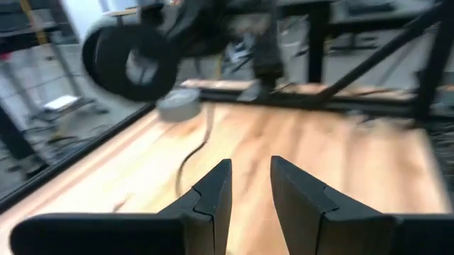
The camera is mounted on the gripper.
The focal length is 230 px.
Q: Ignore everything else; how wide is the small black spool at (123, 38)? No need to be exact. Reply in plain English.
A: The real-world width of the small black spool at (123, 38) is close to 6 cm.
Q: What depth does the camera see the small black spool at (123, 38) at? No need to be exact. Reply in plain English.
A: The estimated depth of the small black spool at (123, 38) from the camera is 16 cm.
